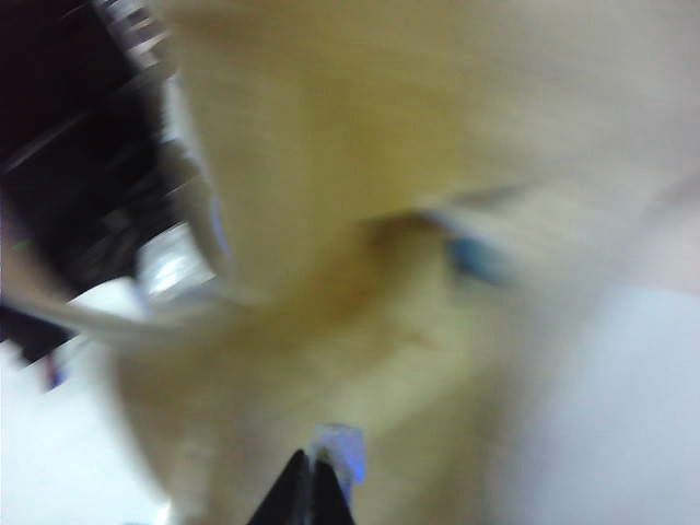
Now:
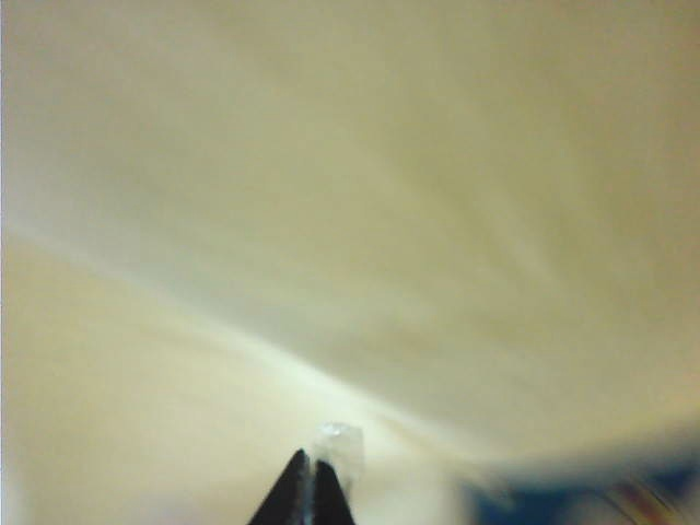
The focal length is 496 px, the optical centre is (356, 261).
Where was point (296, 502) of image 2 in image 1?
on the gripper
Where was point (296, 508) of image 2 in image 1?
on the gripper
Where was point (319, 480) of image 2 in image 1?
on the gripper
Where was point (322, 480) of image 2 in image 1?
on the gripper
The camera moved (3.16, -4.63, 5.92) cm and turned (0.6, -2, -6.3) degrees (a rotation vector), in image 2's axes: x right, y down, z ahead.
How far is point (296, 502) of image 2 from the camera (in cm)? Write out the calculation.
Same point in image 1: it moves with the camera, so can't triangulate
Estimated depth: about 8.1 cm
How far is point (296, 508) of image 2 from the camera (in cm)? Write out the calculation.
Same point in image 1: it moves with the camera, so can't triangulate
Estimated depth: about 8.0 cm
